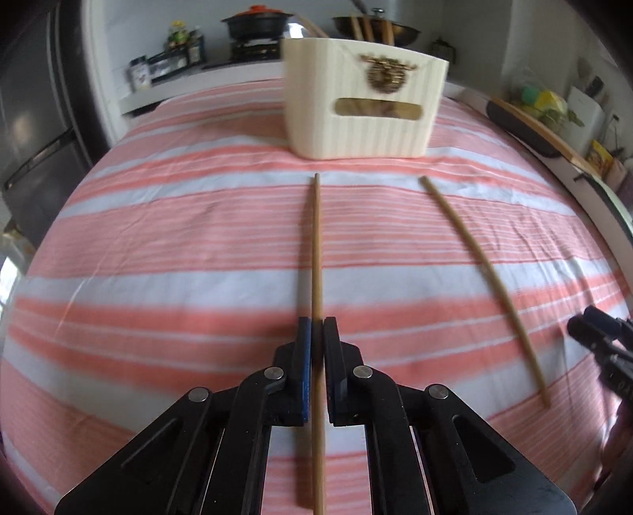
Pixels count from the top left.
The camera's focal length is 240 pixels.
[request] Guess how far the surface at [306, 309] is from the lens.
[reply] ~5.2 in
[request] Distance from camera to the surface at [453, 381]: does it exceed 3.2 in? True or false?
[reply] True
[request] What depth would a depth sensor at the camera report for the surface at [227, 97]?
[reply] ~15.6 in
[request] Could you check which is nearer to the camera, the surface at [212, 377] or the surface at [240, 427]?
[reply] The surface at [240, 427]
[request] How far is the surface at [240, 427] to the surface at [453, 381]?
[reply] ~4.4 in
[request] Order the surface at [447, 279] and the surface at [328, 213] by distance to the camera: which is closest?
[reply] The surface at [447, 279]
